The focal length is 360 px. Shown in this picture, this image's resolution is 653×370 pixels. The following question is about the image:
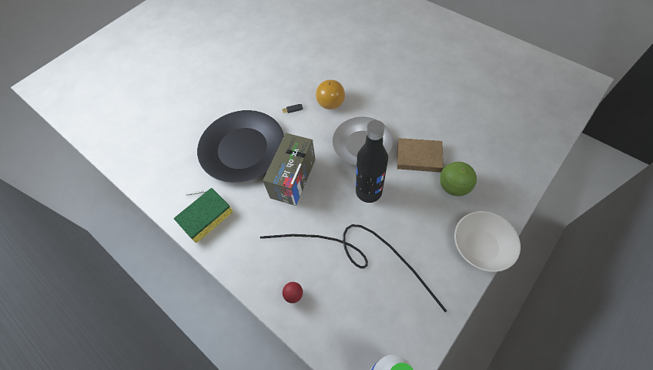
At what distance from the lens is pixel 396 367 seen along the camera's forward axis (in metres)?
0.44

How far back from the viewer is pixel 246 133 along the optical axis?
2.988ft

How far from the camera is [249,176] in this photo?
835mm

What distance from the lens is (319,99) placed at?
0.90 meters

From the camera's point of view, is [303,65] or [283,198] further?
[303,65]

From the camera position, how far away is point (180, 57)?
1.06 m

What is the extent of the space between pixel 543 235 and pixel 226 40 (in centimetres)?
136.5

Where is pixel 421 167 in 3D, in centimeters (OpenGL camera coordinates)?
(21.6, 3.9, -82.5)

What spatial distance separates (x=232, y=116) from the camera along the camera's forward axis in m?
0.93

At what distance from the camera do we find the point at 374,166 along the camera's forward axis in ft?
2.22

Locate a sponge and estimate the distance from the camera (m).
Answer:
[203,215], 0.775 m

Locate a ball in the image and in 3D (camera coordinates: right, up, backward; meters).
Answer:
[293,292], at (-0.063, -0.201, -0.680)

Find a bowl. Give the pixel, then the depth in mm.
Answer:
(487, 241), 745 mm

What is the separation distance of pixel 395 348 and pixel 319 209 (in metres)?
0.32

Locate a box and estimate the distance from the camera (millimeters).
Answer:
(289, 169), 761 millimeters

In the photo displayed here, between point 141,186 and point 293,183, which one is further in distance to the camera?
point 141,186

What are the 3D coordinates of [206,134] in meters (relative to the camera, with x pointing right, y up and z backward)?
(-0.296, 0.125, -0.900)

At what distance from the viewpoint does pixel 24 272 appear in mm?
706

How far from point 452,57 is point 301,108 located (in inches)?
17.60

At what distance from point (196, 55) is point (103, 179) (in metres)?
0.96

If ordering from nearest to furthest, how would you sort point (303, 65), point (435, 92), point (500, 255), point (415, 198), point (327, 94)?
1. point (500, 255)
2. point (415, 198)
3. point (327, 94)
4. point (435, 92)
5. point (303, 65)
